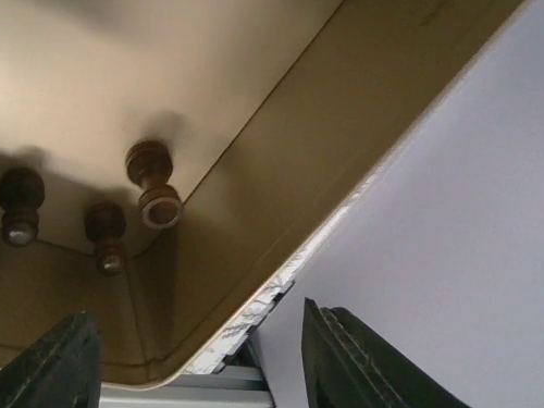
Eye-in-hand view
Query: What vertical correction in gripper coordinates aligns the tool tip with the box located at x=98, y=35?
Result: 4.8 cm up
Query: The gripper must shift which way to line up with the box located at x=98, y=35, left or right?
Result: Left
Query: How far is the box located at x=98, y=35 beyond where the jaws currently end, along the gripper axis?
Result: About 7.3 cm
